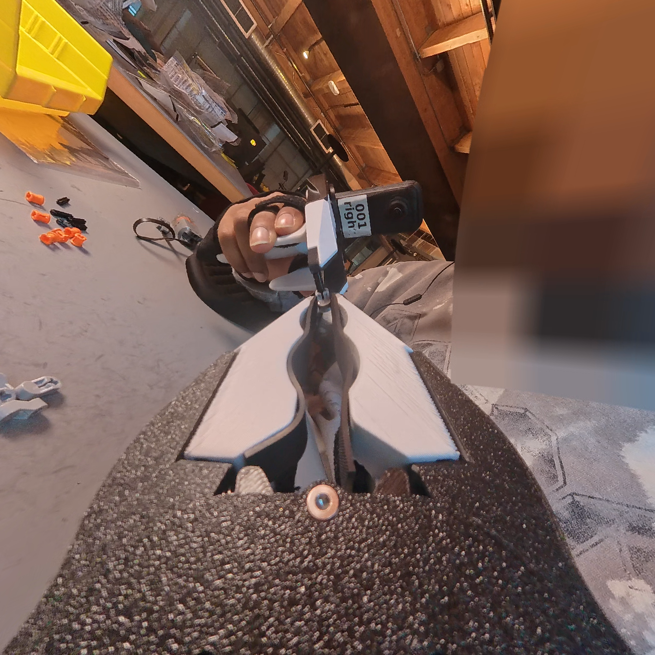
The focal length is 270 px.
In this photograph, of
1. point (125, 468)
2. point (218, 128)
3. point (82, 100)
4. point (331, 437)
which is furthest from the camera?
point (218, 128)

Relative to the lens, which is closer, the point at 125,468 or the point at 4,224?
the point at 125,468

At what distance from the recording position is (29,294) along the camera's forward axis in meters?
0.16

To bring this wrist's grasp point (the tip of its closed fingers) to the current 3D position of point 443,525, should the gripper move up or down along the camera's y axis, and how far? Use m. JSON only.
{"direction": "down", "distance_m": 0.050}

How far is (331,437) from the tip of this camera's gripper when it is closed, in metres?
0.17

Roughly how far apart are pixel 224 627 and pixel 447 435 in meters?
0.06

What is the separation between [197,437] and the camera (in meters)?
0.07

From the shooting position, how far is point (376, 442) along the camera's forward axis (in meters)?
0.07

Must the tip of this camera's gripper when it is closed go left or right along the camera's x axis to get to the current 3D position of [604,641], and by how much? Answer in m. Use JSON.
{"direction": "right", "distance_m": 0.041}

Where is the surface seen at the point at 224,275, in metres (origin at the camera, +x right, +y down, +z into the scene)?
(-0.140, -0.070, 0.373)

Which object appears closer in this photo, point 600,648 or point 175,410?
point 600,648

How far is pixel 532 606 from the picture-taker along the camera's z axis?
4.0 cm

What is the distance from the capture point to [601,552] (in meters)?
0.16

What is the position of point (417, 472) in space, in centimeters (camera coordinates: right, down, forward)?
(2.0, 3.2, 6.2)

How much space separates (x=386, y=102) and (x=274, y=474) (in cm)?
477.1

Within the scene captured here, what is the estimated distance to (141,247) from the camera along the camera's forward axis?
0.972ft

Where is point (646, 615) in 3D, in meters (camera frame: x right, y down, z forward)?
(0.167, 0.151, 0.144)

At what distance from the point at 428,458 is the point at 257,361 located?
0.190ft

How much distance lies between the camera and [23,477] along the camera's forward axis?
10.5 centimetres

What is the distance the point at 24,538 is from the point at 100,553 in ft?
0.28

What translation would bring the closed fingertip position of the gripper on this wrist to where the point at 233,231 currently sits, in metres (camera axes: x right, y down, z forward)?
(-0.078, -0.065, 0.075)

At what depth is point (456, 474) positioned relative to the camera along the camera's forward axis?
0.199ft

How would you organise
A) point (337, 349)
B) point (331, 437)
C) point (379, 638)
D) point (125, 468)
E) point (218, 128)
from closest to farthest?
point (379, 638), point (125, 468), point (337, 349), point (331, 437), point (218, 128)

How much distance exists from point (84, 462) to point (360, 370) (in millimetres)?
133

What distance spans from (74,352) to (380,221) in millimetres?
258

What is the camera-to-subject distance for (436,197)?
4.33 m

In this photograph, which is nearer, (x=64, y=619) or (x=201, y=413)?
(x=64, y=619)
